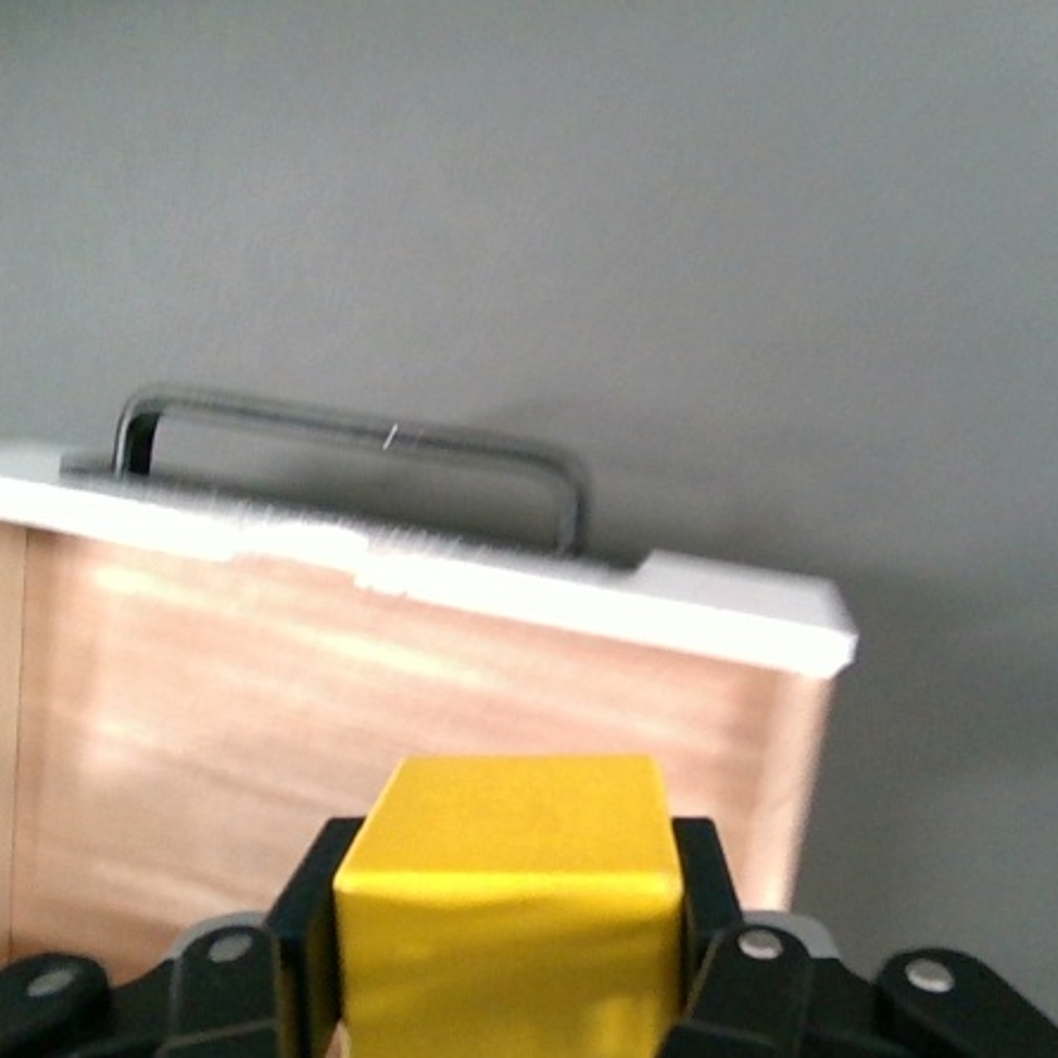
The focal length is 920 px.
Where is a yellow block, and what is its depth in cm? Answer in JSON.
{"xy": [509, 883], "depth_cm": 12.7}
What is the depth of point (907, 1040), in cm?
10.3
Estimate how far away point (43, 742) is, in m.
0.37
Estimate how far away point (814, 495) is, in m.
0.41
